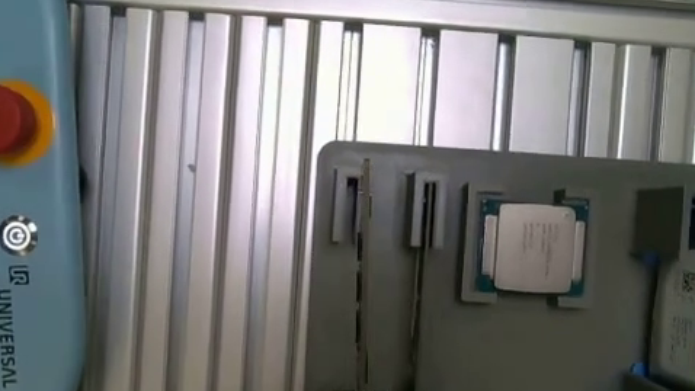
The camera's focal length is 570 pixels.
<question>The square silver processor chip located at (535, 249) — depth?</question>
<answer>273 mm.</answer>
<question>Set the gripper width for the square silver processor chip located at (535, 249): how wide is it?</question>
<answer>39 mm.</answer>
